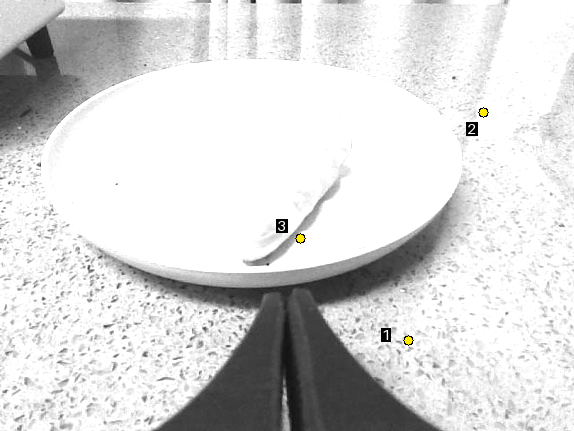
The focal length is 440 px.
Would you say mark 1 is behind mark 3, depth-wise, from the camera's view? No
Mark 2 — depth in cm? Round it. Approx. 32 cm
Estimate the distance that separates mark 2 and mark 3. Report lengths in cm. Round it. Approx. 20 cm
